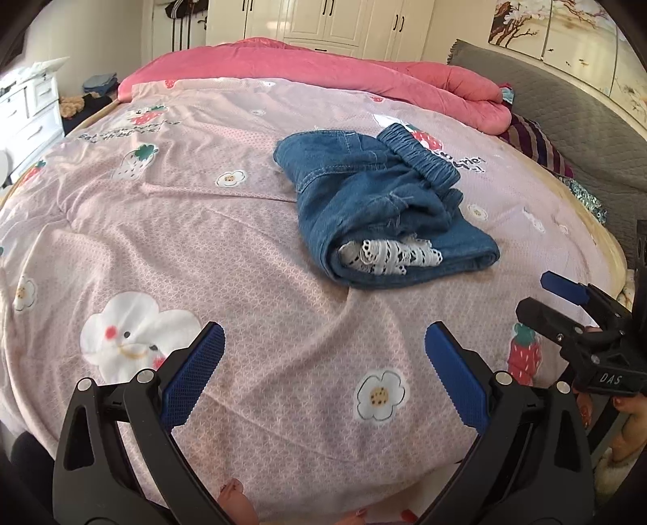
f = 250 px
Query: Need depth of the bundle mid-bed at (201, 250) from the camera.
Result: 6.7in from the camera.
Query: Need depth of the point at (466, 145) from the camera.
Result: 18.6in from the camera.
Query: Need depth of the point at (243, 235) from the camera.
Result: 7.4in from the camera.
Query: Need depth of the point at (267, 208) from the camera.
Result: 8.5in from the camera.
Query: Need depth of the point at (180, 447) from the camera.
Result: 3.5in from the camera.
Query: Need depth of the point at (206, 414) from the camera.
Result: 4.1in from the camera.
